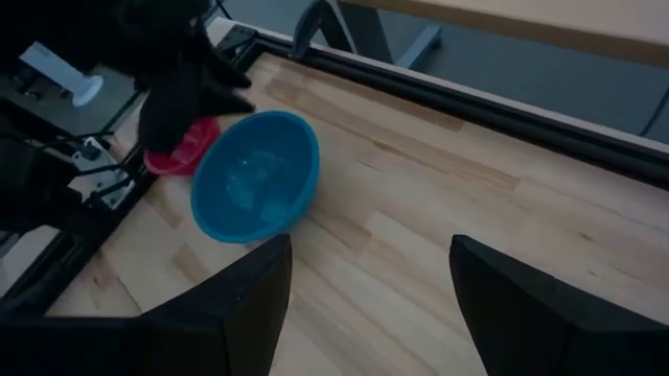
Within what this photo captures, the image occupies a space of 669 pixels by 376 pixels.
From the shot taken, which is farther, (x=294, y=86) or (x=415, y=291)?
(x=294, y=86)

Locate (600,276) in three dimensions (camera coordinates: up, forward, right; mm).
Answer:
(-67, 258, 203)

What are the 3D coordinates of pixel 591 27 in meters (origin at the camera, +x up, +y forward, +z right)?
(0.150, 0.312, 0.236)

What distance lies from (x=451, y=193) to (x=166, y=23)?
287 millimetres

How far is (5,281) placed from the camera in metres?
0.510

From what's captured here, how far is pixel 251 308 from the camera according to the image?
7.1 centimetres

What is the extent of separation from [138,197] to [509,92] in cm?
119.1

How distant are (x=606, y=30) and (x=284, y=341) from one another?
1.359ft

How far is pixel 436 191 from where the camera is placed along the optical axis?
337mm

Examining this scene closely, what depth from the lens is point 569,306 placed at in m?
0.062

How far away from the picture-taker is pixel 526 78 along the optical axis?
3.897ft

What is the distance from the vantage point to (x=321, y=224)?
1.207 ft

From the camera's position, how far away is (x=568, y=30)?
1.061 ft

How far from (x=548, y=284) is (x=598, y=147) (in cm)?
28.6

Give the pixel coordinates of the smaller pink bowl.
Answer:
[184, 146]

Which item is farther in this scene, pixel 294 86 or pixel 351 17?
pixel 351 17

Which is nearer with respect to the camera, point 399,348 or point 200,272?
point 399,348

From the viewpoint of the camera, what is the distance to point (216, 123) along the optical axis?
1.476 ft
